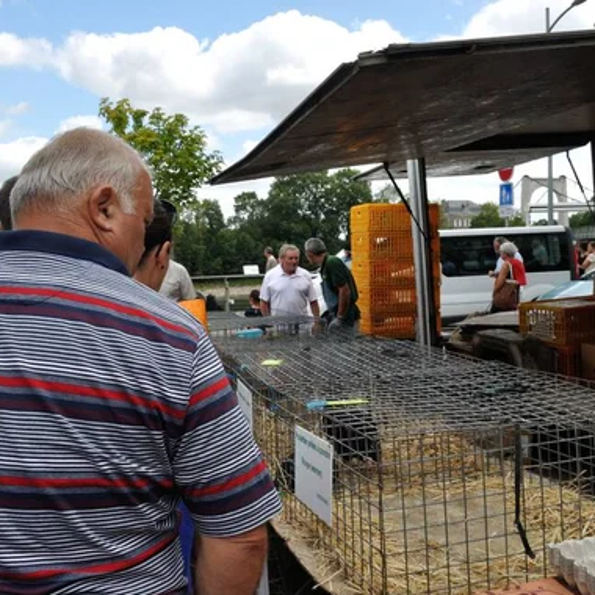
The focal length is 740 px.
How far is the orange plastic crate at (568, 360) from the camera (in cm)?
517.2
